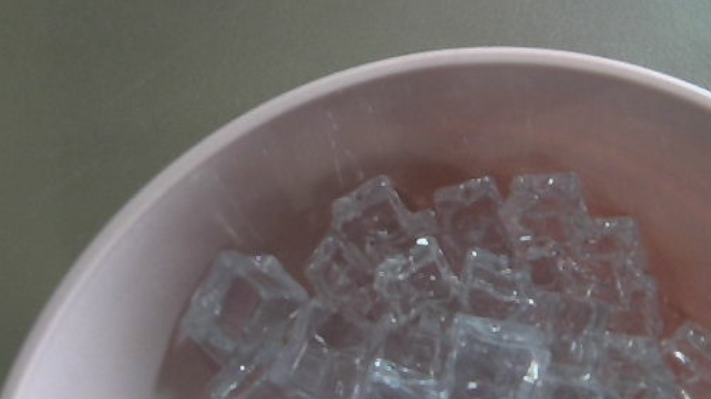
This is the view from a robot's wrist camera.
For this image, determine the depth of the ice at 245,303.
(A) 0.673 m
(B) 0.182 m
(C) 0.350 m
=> B
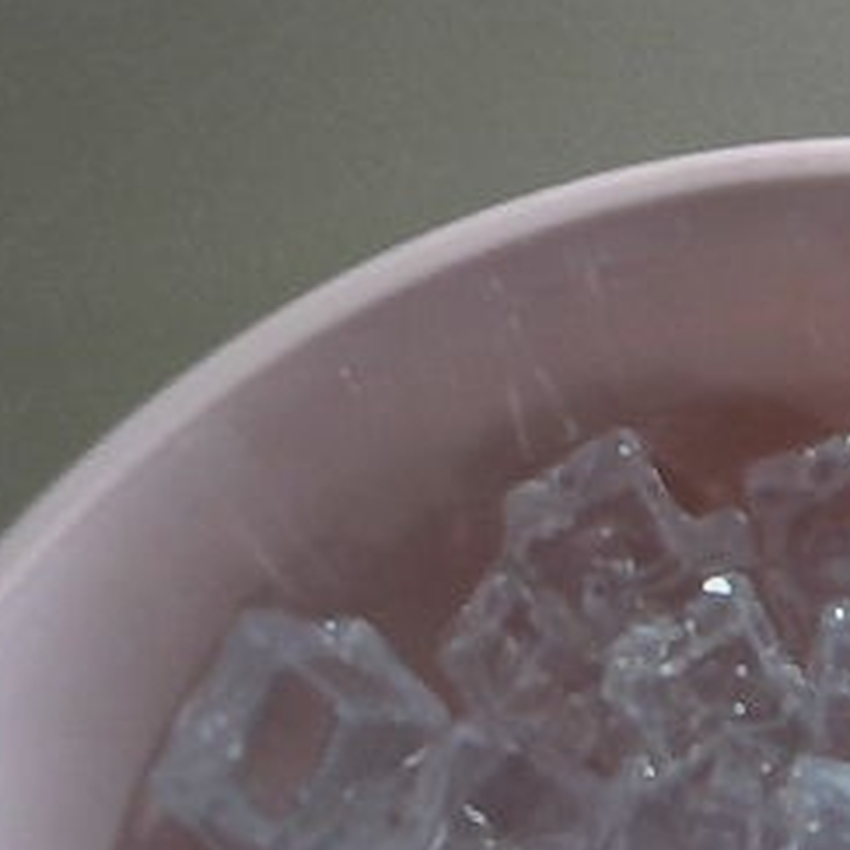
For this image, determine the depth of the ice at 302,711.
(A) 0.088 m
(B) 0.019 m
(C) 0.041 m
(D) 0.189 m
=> D
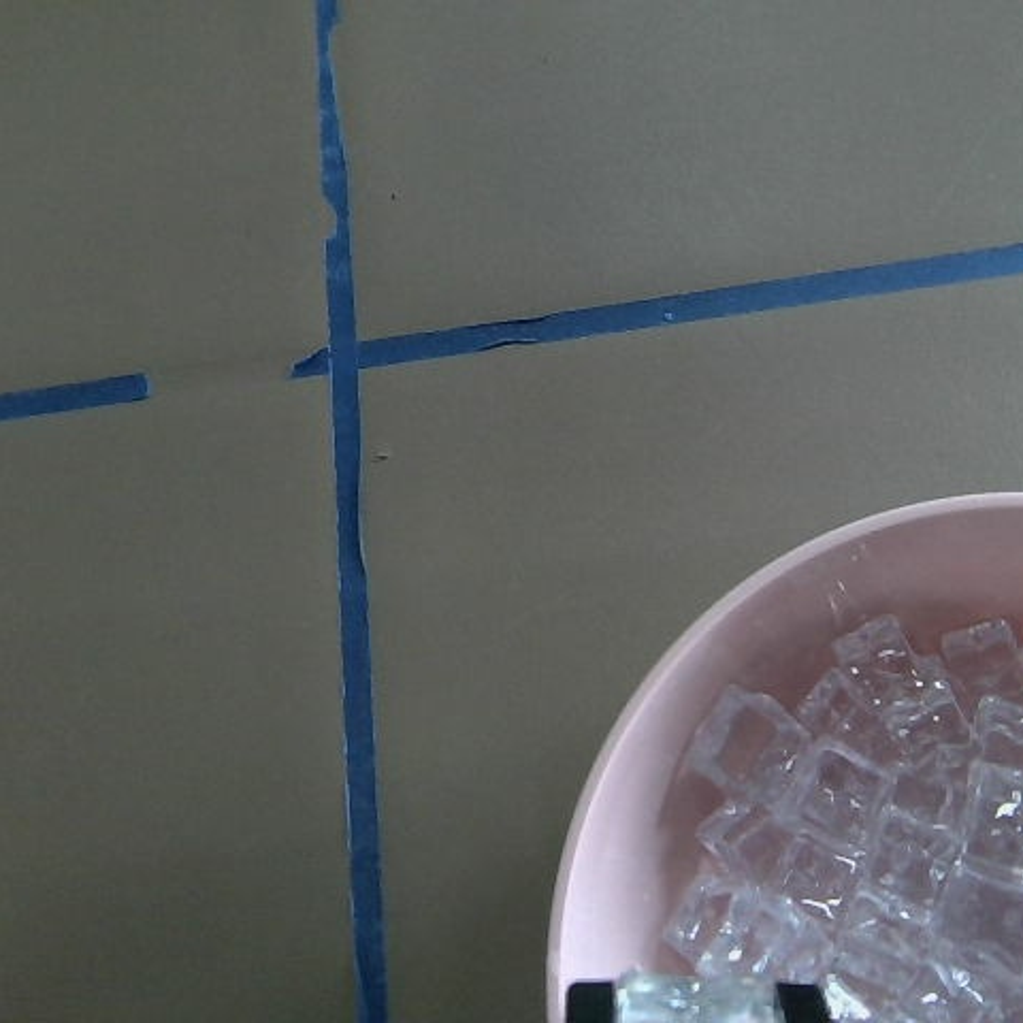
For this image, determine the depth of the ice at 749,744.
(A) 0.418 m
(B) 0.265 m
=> B
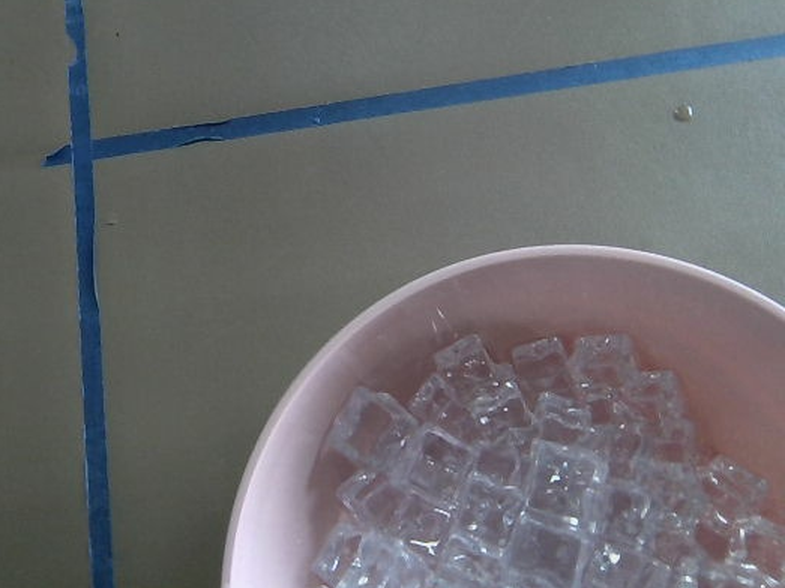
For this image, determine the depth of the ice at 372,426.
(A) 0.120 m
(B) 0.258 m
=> B
